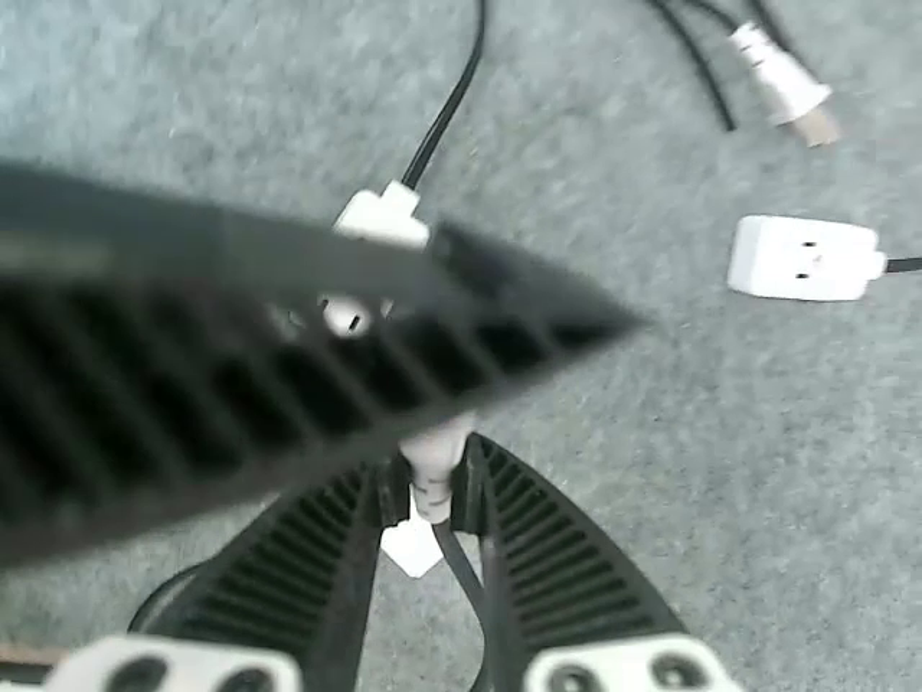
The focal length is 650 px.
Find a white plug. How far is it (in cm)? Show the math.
Location: (785, 258)
Edge pixels: (733, 253), (885, 267)
Size in pixels = √((885 - 733)² + (267 - 253)²) = 153 px
Actual size ≈ 6.0 cm
Depth = focal length × actual size / size in pixels = 650 × 6.0 / 153 = 25.5 cm
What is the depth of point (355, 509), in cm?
10.5
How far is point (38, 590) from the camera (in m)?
0.242
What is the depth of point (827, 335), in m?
0.278
